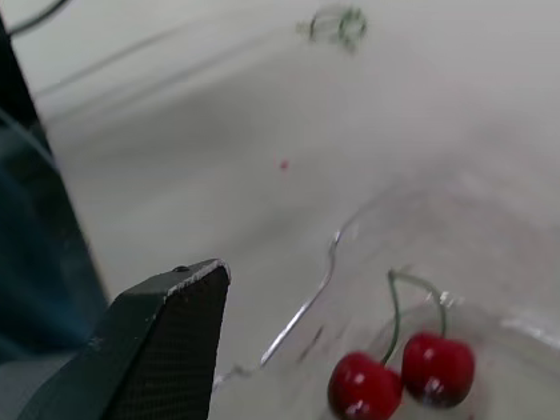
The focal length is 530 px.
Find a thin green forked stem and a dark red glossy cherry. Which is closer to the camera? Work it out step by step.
Thin green forked stem: at (395, 275), depth ≈ 26.4 cm
Dark red glossy cherry: at (366, 391), depth ≈ 21.1 cm
Compare the depths: 21.1 < 26.4
Answer: dark red glossy cherry
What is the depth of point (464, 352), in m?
0.218
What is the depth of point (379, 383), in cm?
21.4
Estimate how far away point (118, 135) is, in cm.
35.4
